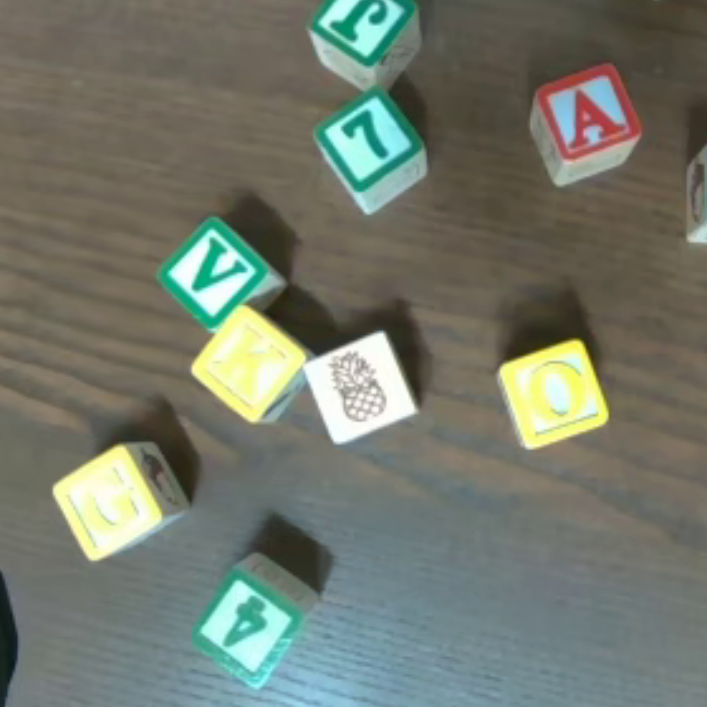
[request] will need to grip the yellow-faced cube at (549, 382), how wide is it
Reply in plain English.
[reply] In reality, the yellow-faced cube at (549, 382) is 0.031 meters wide.
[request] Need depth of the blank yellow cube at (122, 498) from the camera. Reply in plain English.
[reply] Looking through the camera, the blank yellow cube at (122, 498) is about 0.280 meters away.
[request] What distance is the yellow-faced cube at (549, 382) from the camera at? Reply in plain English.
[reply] The yellow-faced cube at (549, 382) appears at a camera distance of 0.275 meters.
